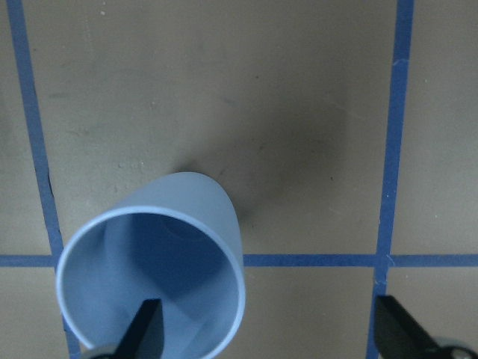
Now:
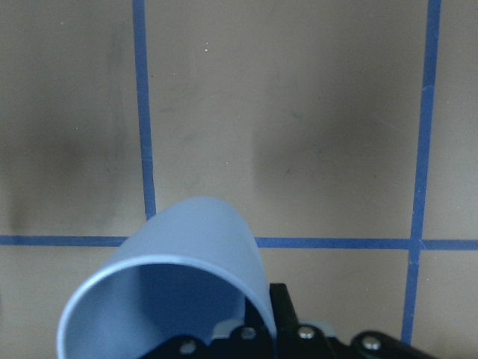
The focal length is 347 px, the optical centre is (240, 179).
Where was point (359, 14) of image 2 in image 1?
out of view
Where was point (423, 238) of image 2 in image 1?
[391, 253]
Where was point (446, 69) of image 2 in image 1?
[424, 36]
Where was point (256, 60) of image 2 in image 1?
[171, 26]
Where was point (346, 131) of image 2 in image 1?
[293, 120]
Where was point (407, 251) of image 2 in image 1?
[372, 269]
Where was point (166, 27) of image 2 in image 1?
out of view
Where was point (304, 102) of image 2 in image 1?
[237, 83]
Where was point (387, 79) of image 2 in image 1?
[346, 51]
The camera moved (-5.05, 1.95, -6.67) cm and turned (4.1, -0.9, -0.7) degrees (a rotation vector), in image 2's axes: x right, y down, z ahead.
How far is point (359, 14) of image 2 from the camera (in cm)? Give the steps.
Match in image 1: out of view, so can't triangulate
Depth ≈ 27.4 cm
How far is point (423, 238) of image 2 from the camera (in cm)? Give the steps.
Match in image 1: (391, 253)
Lens distortion: small
Corrected for the turn = (391, 253) rotated by (-4.1, 0.9, 0.7) degrees = (399, 282)
Shift in y = 282 - 238 = 44 px
Pixels from centre = 282 - 179 = 103 px
Depth = (focal length · move down - pixels from centre · move ahead) / shift = (347 · 1.95 - 103 · (-6.67)) / 44 = (676.65 - (-687.01)) / 44 = 1363.66 / 44 = 31.0 cm
